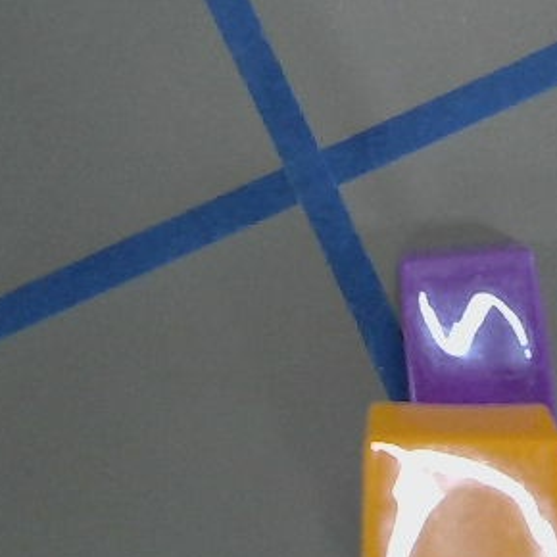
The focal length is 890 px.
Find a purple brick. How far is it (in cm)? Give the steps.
Location: (475, 331)
Edges: (404, 338), (546, 325)
Size in pixels = sqrt((546 - 404)**2 + (338 - 325)**2) = 143 px
Physical size ~ 3.1 cm
Depth = focal length * physical size / size in pixels = 890 * 3.1 / 143 = 19.3 cm
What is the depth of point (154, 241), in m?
0.22
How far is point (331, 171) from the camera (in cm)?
22.3
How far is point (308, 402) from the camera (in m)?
0.22
